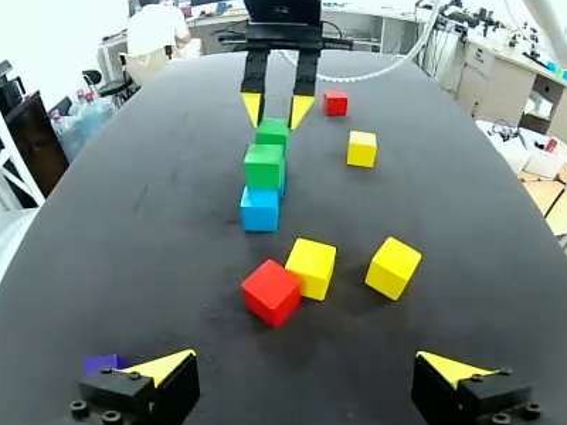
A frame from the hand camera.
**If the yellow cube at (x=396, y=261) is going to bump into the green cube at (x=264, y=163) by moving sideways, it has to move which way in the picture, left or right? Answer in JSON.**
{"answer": "left"}

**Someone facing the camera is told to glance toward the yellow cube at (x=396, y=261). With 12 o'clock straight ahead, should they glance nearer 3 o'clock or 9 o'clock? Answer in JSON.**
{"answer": "9 o'clock"}

